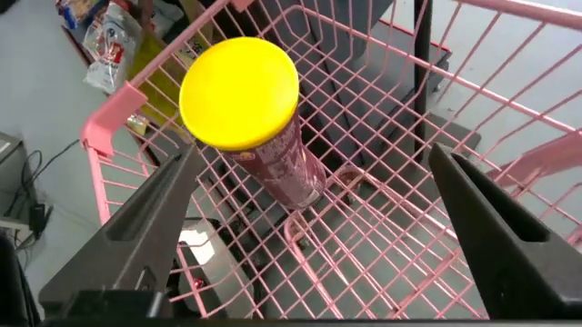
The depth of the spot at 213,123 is 163 millimeters.
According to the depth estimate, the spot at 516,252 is 73 millimeters from the camera.
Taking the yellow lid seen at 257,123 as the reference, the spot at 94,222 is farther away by 1189 millimeters.
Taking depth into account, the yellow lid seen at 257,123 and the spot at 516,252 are 121 millimeters apart.
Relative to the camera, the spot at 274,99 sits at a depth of 161 millimeters.
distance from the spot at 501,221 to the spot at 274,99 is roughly 116 millimeters
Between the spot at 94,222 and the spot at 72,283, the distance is 1550 millimeters.
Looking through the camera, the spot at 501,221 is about 81 millimeters away.
